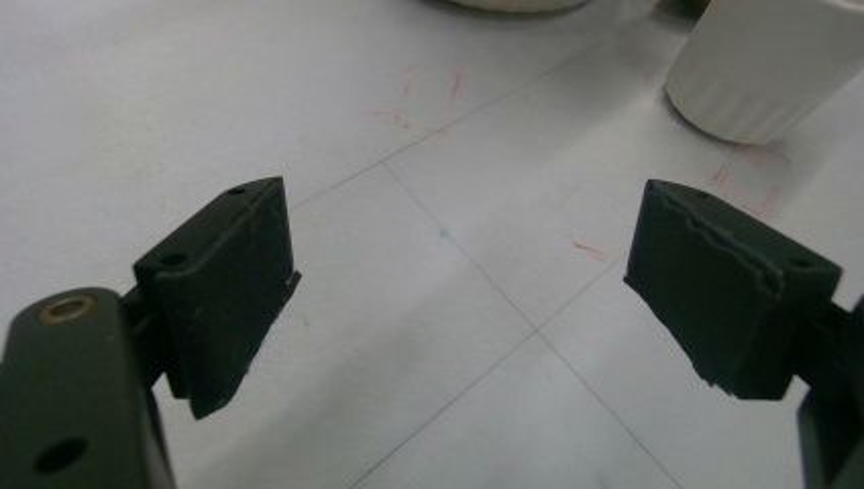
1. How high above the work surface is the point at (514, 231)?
0.0 centimetres.
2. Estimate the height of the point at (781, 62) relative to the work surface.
4.7 centimetres.
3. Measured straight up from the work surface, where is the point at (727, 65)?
3.6 centimetres.
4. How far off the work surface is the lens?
14.4 centimetres.
